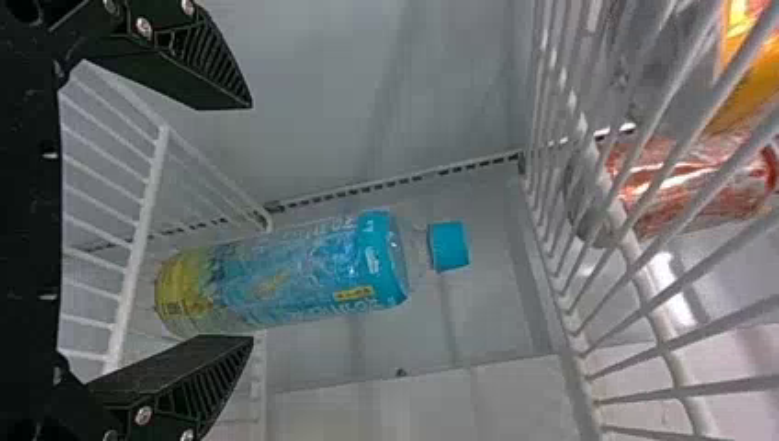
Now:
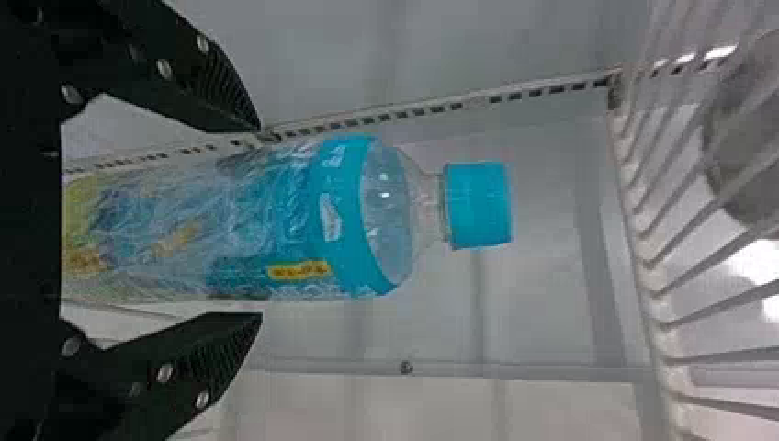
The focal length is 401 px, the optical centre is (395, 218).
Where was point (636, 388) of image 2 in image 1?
[560, 357]
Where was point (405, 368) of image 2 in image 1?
[399, 374]
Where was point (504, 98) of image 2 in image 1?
[450, 171]
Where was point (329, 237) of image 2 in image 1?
[373, 271]
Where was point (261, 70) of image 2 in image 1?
[278, 163]
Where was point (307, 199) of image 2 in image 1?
[357, 251]
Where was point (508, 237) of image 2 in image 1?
[467, 262]
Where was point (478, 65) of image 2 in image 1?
[431, 151]
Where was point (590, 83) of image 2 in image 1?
[506, 158]
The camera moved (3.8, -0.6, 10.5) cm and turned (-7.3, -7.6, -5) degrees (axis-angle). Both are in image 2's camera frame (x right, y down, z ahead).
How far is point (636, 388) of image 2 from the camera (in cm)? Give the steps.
Same point in image 1: (560, 357)
Lens distortion: small
Corrected for the turn = (560, 357) rotated by (7.3, 7.6, 5) degrees = (607, 325)
Parallax in y = 325 - 388 = -63 px
Pixels from centre = 325 - 218 = 107 px
Depth = (focal length * move down - pixels from centre * move ahead) / parallax = (401 * (-0.6) - 107 * 10.5) / (-63) = (-240.6 - 1123.5) / (-63) = -1364.1 / (-63) = 21.7 cm
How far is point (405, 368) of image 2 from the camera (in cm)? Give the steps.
Same point in image 1: (399, 374)
Lens distortion: small
Corrected for the turn = (399, 374) rotated by (7.3, 7.6, 5) degrees = (440, 321)
Parallax in y = 321 - 368 = -47 px
Pixels from centre = 321 - 218 = 103 px
Depth = (focal length * move down - pixels from centre * move ahead) / parallax = (401 * (-0.6) - 103 * 10.5) / (-47) = (-240.6 - 1081.5) / (-47) = -1322.1 / (-47) = 28.1 cm
